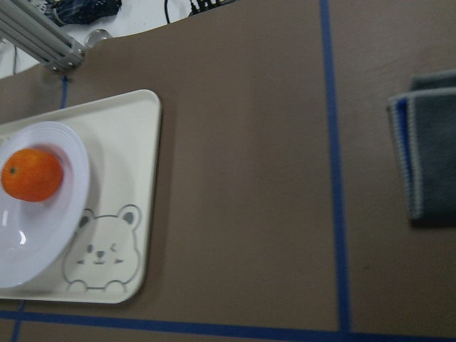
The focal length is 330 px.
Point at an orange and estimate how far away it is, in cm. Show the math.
Pixel: (32, 172)
Edge pixels: (25, 200), (38, 149)
Span in the image = sqrt((38 - 25)^2 + (200 - 149)^2) = 53 px
Actual span: about 6.9 cm
Depth = focal length * actual span / span in the image = 330 * 6.9 / 53 = 43.0 cm
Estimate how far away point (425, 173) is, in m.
0.279
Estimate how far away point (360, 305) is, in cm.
28.0
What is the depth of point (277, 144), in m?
0.355
